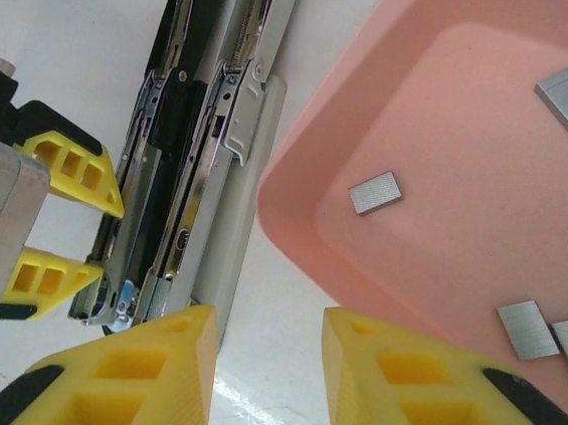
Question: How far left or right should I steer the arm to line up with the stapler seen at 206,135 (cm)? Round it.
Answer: 3 cm left

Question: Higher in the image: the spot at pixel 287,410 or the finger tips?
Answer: the finger tips

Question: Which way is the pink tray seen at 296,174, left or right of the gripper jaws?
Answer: right

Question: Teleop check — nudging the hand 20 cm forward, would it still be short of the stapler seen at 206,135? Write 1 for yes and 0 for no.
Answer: 0

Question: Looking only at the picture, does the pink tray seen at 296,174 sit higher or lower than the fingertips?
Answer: higher

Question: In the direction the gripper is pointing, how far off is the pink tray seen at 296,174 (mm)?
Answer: 75 mm

